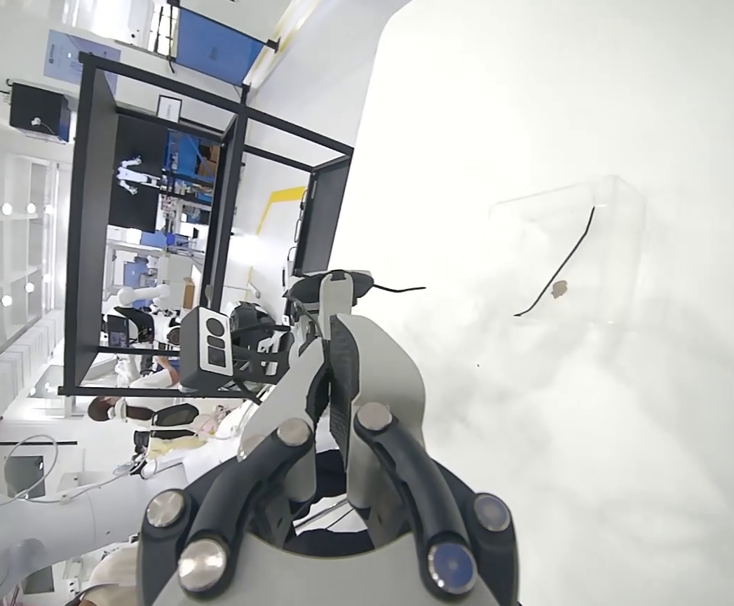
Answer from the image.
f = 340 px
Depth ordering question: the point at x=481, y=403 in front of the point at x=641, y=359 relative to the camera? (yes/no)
no
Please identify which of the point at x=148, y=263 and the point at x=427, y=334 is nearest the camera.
the point at x=427, y=334
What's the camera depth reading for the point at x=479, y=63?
about 0.379 m
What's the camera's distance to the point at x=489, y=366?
about 0.320 m
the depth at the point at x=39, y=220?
about 3.533 m
